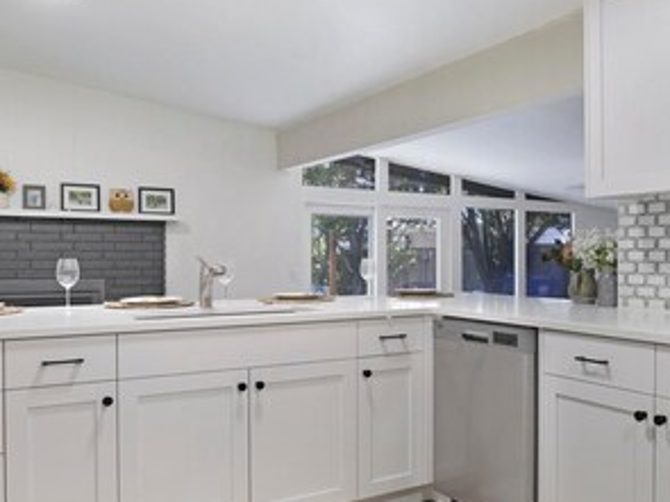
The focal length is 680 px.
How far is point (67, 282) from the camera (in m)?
2.56
